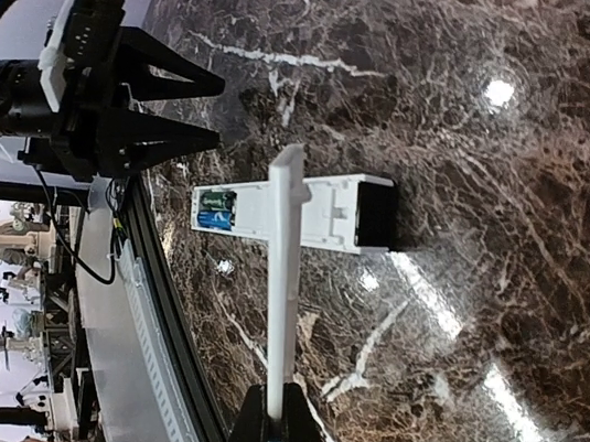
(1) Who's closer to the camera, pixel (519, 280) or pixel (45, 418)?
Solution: pixel (519, 280)
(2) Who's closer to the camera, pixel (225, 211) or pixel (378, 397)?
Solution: pixel (378, 397)
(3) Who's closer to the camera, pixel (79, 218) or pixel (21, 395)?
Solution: pixel (79, 218)
